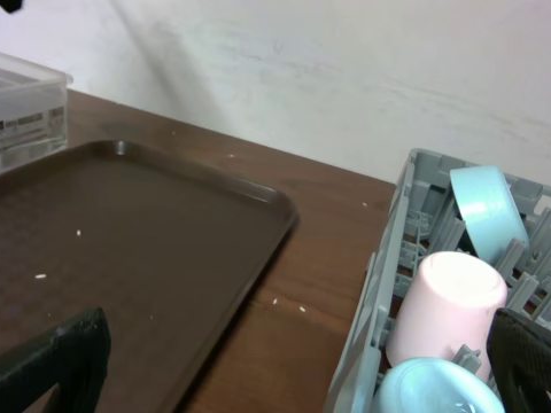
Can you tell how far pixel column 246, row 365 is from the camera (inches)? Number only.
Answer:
11.0
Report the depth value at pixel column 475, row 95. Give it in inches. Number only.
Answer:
20.0
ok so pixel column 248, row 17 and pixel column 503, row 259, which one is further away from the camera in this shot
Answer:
pixel column 248, row 17
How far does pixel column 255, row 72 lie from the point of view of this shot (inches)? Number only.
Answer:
23.4
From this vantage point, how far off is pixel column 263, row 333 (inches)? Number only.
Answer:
12.1
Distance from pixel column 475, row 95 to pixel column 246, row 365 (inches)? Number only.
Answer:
18.6
